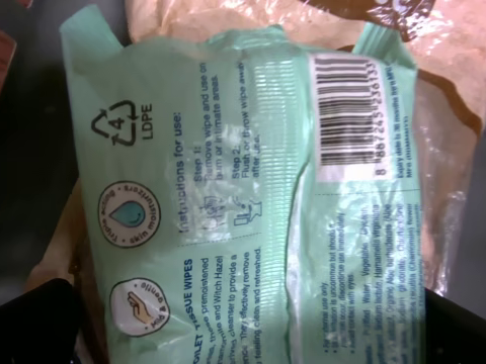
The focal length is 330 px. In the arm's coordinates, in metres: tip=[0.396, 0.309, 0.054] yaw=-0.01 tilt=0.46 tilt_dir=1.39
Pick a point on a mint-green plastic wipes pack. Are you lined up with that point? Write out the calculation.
Mint-green plastic wipes pack: at (246, 148)
Going straight down, the gripper lands at: (231, 298)
Offset right in the picture ≈ 0.001 m
Offset up in the picture ≈ 0.040 m
Picture right, in the arm's axes = (cos(yaw), sin(yaw)) = (cos(-0.01), sin(-0.01)) = (1.000, -0.010)
Picture up, in the arm's axes = (-sin(yaw), cos(yaw)) = (0.010, 1.000)
Move = offset right × picture right + offset up × picture up = 0.001 × (1.000, -0.010) + 0.040 × (0.010, 1.000) = (0.001, 0.040) m
Goal = tip + move = (0.396, 0.309) + (0.001, 0.040) = (0.397, 0.349) m
Length of the move = √(0.001² + 0.040²) = 0.040 m
Lined up (within 0.02 m)? 0.040 ≥ 0.02, so no
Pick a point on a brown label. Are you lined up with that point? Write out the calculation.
Brown label: at (399, 14)
Going straight down, the gripper lands at: (231, 298)
Offset right in the picture ≈ 0.057 m
Offset up in the picture ≈ 0.092 m
Picture right, in the arm's axes = (cos(yaw), sin(yaw)) = (cos(-0.01), sin(-0.01)) = (1.000, -0.010)
Picture up, in the arm's axes = (-sin(yaw), cos(yaw)) = (0.010, 1.000)
Move = offset right × picture right + offset up × picture up = 0.057 × (1.000, -0.010) + 0.092 × (0.010, 1.000) = (0.058, 0.091) m
Goal = tip + move = (0.396, 0.309) + (0.058, 0.091) = (0.454, 0.400) m
Length of the move = √(0.058² + 0.091²) = 0.108 m
Lined up (within 0.02 m)? 0.108 ≥ 0.02, so no
